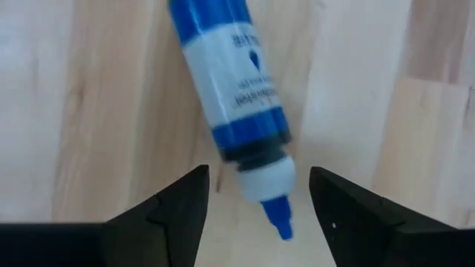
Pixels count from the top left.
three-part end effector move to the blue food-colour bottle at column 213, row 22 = Left by 0.020 m; up by 0.064 m; forward by 0.007 m
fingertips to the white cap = 0.011 m
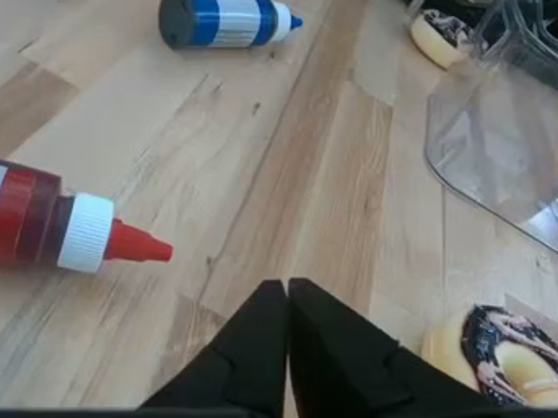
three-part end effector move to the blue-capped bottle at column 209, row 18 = Left by 0.032 m; up by 0.056 m; forward by 0.245 m
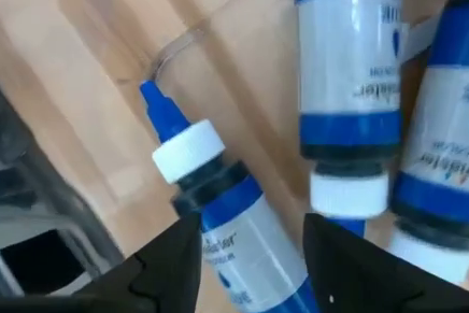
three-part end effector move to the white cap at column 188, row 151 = Left by 0.022 m; up by 0.016 m; forward by 0.026 m
